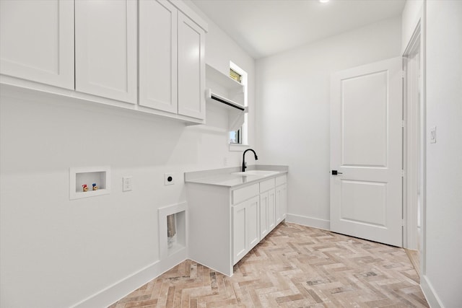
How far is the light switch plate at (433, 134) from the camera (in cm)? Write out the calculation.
Edge pixels: (432, 126), (432, 143)
Real span ~ 12.5 cm
Apparent span = 143 - 126 = 17 px
Focal length ~ 200 px
Distance from the camera = focal length * real span / apparent span = 200 * 12.5 / 17 = 147.1 cm
